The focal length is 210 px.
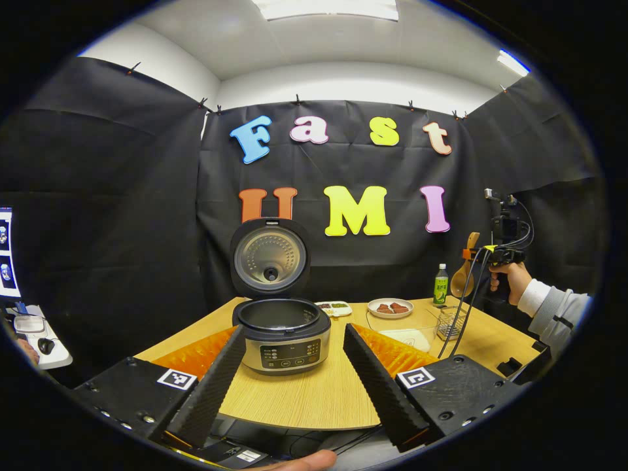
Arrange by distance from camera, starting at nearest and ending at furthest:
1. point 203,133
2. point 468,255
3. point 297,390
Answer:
point 297,390, point 468,255, point 203,133

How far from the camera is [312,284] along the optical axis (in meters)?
1.035

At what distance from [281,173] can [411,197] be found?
728mm

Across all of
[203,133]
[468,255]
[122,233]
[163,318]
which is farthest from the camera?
[203,133]

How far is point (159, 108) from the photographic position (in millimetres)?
671

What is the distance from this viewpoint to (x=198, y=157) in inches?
39.30

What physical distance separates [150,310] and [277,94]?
1732 mm

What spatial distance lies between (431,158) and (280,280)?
114.8 cm

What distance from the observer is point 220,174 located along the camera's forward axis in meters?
1.048

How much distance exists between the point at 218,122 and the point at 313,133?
63.3cm

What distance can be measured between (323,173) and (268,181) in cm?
30.0

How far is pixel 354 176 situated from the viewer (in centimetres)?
107.2

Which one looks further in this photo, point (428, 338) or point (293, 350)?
point (428, 338)

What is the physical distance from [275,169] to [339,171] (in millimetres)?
353

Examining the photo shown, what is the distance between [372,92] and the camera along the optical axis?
1.083 m

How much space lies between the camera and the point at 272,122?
1.076 meters

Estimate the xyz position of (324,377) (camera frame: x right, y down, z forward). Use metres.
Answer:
(0.031, 0.360, 0.366)

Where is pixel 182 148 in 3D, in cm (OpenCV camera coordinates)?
(-71.7, -55.4, 88.7)

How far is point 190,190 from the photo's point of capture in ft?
3.171

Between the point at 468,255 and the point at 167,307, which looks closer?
the point at 468,255

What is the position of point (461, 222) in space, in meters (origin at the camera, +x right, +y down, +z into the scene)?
(0.870, -0.091, 1.001)

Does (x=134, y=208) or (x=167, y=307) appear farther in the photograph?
(x=167, y=307)

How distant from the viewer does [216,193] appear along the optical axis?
1.036 metres
